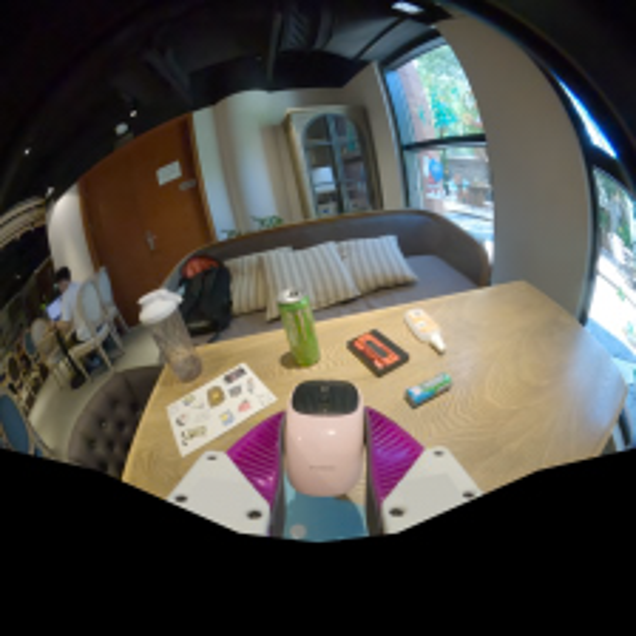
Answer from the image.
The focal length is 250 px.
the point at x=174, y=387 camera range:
0.50 m
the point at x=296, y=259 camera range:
1.31 m
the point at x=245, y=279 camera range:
1.36 m
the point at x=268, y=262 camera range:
1.32 m
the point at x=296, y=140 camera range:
2.01 m
